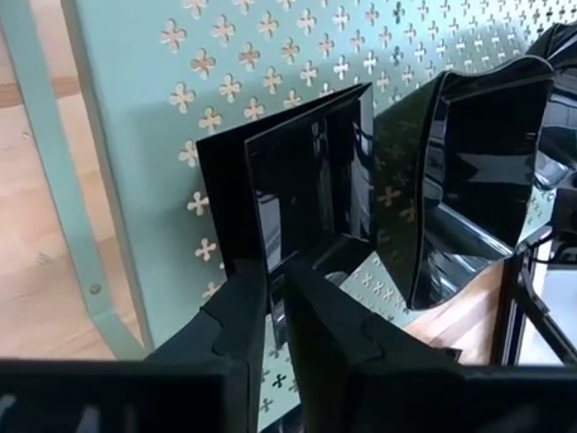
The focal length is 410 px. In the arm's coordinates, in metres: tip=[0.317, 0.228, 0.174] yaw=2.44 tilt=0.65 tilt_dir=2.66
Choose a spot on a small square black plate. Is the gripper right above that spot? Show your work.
Small square black plate: pixel (303, 186)
Spot straight below the gripper: (216, 251)
Gap right in the picture ~ 0.024 m
Gap up in the picture ~ 0.021 m
Picture right, in the arm's axes = (cos(yaw), sin(yaw)) = (cos(2.44), sin(2.44)) = (-0.764, 0.645)
Picture up, in the arm's axes = (-sin(yaw), cos(yaw)) = (-0.645, -0.764)
Move = gap right * picture right + gap up * picture up = 0.024 * (-0.764, 0.645) + 0.021 * (-0.645, -0.764) = (-0.032, -0.001) m
New position = tip + move = (0.317, 0.228) + (-0.032, -0.001) = (0.285, 0.227) m
Distance to move = sqrt((-0.032)**2 + (-0.001)**2) = 0.032 m
Lined up (within 0.02 m)? 0.032 >= 0.02, so no
